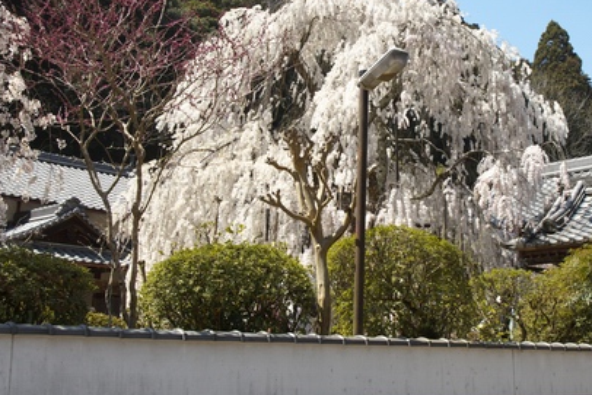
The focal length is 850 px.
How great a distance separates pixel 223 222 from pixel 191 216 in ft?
2.01

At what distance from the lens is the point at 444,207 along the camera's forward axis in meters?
13.0

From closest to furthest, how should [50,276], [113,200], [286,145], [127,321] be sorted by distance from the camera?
[50,276] → [127,321] → [286,145] → [113,200]

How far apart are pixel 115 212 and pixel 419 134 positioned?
21.0ft

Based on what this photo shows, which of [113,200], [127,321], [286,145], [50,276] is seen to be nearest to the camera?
[50,276]

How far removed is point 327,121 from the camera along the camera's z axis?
1180cm

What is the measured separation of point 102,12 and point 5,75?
5.01ft

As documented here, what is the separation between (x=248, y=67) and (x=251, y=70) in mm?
72

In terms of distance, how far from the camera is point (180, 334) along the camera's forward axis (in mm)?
5492

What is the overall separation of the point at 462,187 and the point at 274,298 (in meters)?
6.46

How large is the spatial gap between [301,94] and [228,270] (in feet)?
20.7

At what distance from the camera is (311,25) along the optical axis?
12897 millimetres

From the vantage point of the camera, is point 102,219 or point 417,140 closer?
point 417,140

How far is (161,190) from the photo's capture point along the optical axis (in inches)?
547

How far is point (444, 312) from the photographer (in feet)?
27.8

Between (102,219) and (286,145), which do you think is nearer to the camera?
(286,145)

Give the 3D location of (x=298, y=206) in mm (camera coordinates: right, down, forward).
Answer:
(41, 125, 12585)

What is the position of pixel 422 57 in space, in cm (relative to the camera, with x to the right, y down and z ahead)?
(188, -209, 1246)

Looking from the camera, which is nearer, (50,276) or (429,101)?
(50,276)

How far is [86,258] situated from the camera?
2084cm

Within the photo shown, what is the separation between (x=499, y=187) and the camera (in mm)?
12814

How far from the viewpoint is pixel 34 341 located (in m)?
4.96

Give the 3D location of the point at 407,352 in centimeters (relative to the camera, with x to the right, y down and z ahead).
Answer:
(88, 122, 670)
